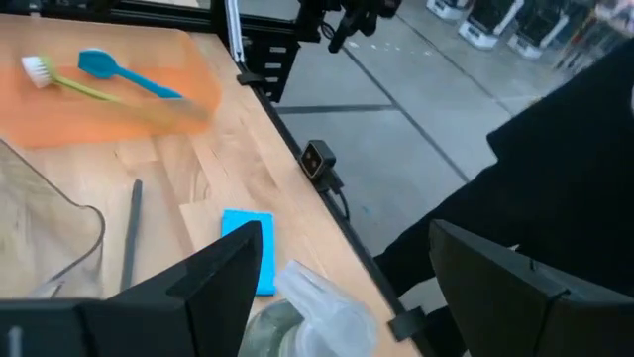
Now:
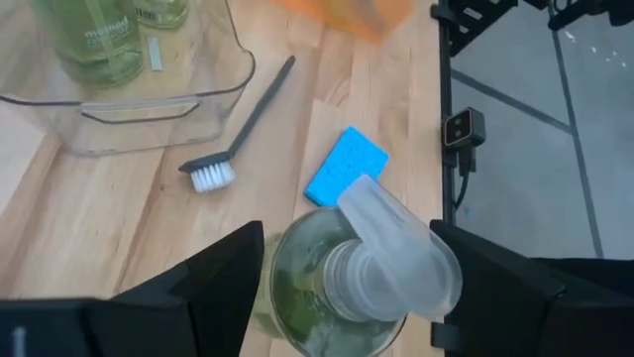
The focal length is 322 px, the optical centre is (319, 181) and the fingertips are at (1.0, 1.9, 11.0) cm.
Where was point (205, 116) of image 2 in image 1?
[76, 284]
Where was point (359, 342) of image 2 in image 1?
out of view
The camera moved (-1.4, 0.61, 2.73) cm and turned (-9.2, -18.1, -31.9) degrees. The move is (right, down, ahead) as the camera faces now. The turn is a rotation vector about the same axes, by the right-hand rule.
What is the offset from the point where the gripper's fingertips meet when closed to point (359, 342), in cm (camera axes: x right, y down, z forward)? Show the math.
In image 1: out of view, so can't triangulate
Depth by eye ~ 9.9 cm
Right of the camera = (x - centre x) * depth / focal length = (359 - 319) * 9.9 / 322 = 1.2 cm
Down from the camera = (y - centre y) * depth / focal length = (342 - 181) * 9.9 / 322 = 5.0 cm
Offset = (right, down, depth) - fingertips = (1.2, 5.0, 9.9) - (1.0, 1.9, 11.0) = (0.2, 3.1, -1.1) cm
Between the fingers? no
